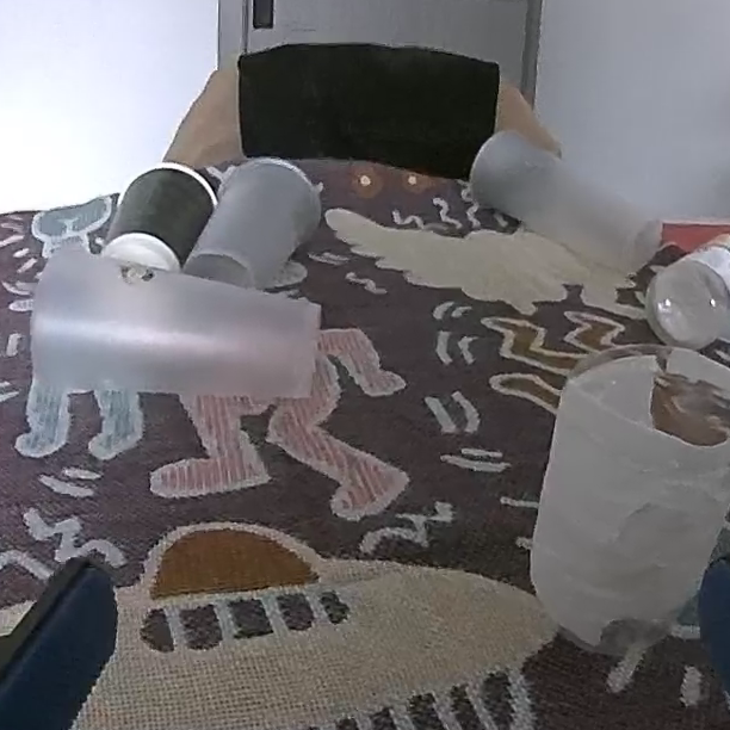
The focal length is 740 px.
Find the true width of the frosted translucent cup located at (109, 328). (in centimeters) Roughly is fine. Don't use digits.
seven centimetres
